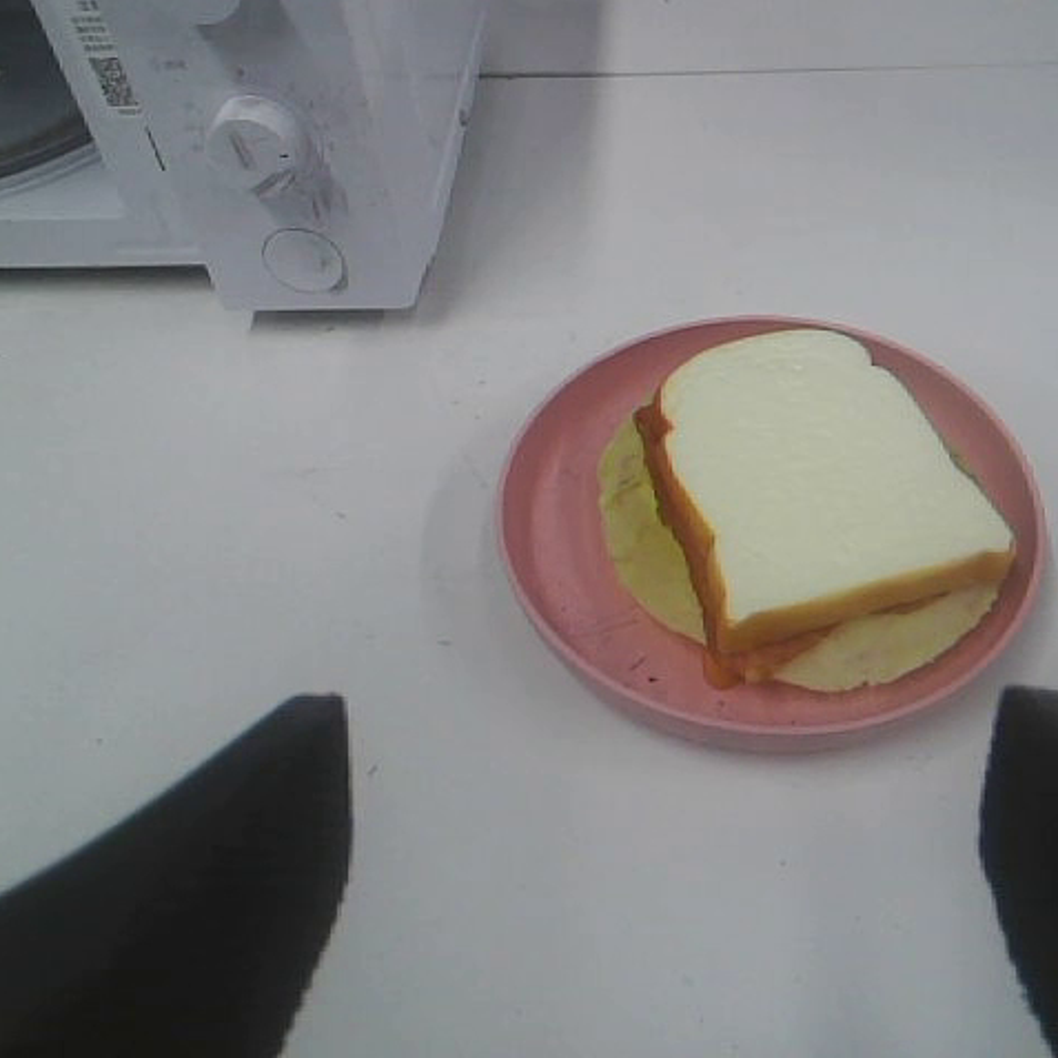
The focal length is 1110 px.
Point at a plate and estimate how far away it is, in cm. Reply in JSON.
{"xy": [626, 657], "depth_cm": 41.3}
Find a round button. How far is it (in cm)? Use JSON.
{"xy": [300, 258], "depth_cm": 50.5}
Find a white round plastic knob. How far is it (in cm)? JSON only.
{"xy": [256, 143], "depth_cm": 44.2}
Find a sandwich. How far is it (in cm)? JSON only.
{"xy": [792, 520], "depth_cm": 39.4}
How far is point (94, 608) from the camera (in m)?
0.439
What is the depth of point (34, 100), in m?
0.615
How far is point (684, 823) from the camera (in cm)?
37.5
